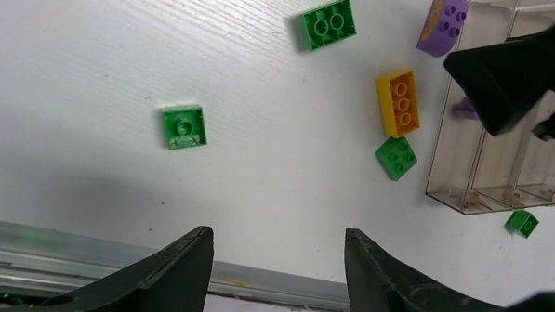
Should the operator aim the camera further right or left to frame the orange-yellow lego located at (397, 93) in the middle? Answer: right
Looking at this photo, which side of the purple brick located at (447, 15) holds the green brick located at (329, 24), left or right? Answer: left
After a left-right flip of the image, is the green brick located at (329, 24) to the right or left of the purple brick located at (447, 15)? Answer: right
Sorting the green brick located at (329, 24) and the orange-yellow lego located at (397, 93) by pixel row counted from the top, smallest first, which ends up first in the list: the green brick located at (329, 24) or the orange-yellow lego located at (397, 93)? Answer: the green brick
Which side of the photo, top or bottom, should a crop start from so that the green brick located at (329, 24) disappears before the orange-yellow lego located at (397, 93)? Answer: top
